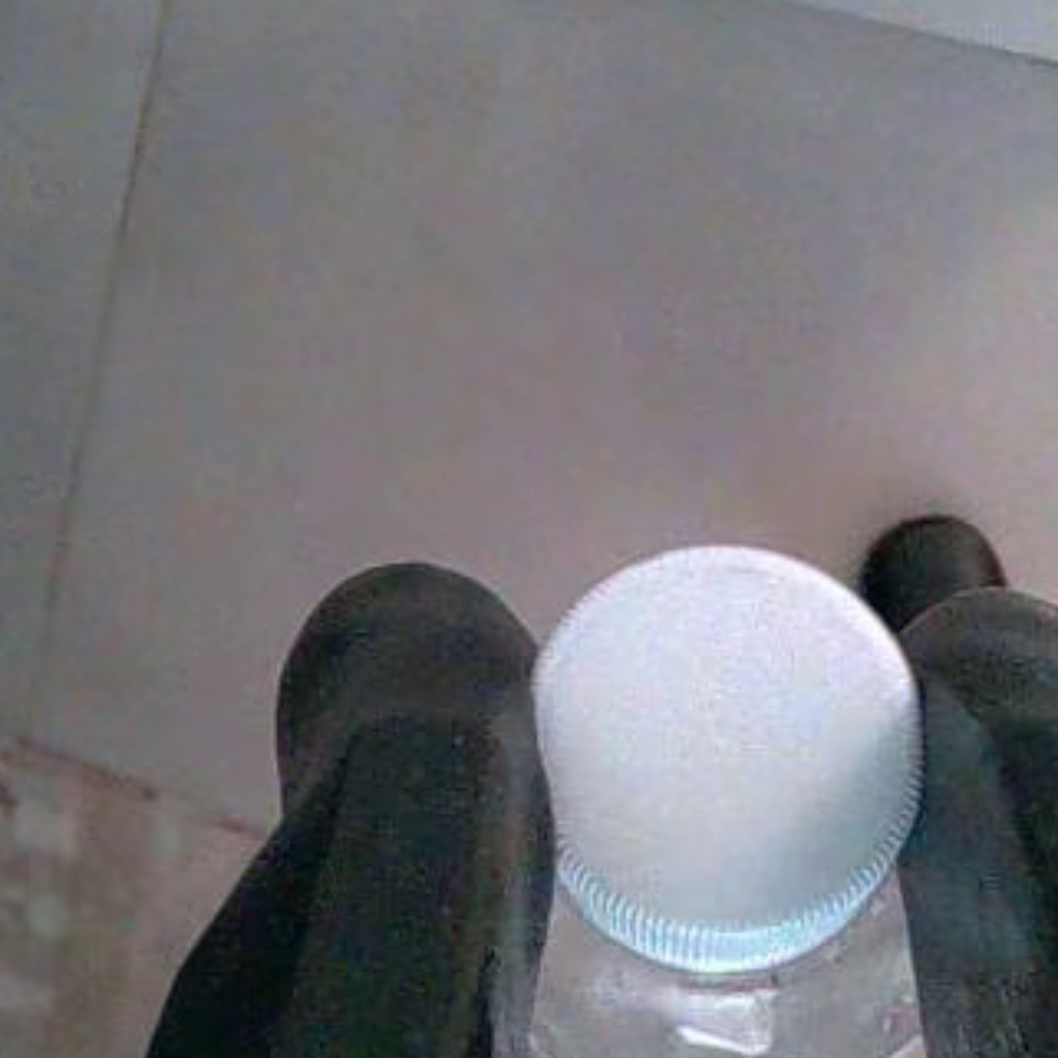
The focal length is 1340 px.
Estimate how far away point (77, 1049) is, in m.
0.712
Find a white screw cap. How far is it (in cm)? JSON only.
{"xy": [733, 749], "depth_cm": 9.0}
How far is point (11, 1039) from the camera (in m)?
0.716
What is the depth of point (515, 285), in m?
0.626
